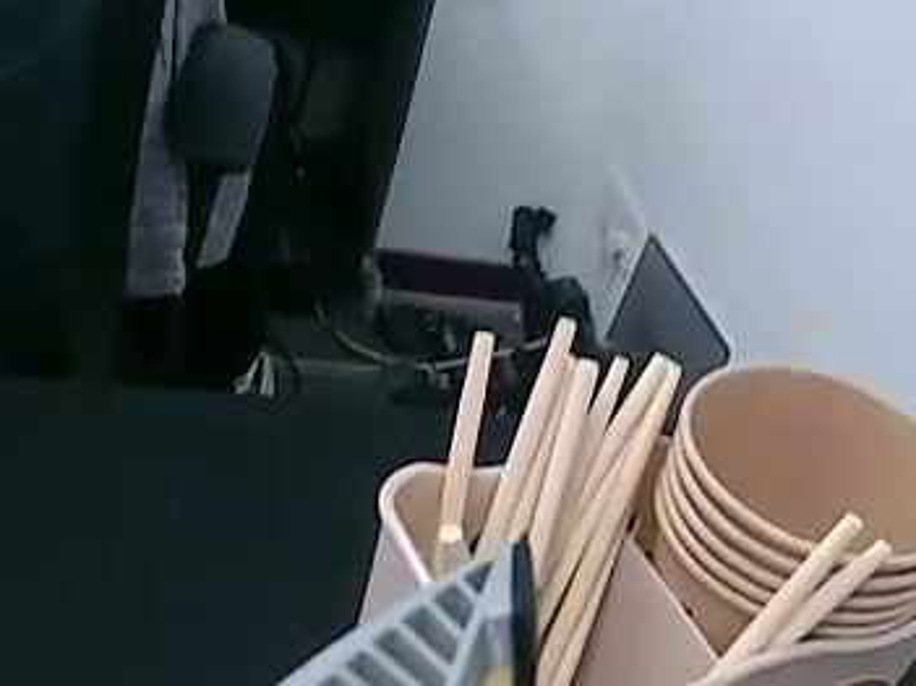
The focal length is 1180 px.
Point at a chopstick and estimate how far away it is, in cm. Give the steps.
Location: (841, 536)
Edges: (732, 666), (857, 519)
Apparent size = √((857 − 732)² + (666 − 519)²) = 193 px
Physical size ≈ 4.4 cm
Distance from the camera = focal length × physical size / apparent size = 1180 × 4.4 / 193 = 26.9 cm
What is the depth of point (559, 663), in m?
0.31
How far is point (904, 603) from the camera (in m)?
0.28
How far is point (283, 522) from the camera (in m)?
0.47
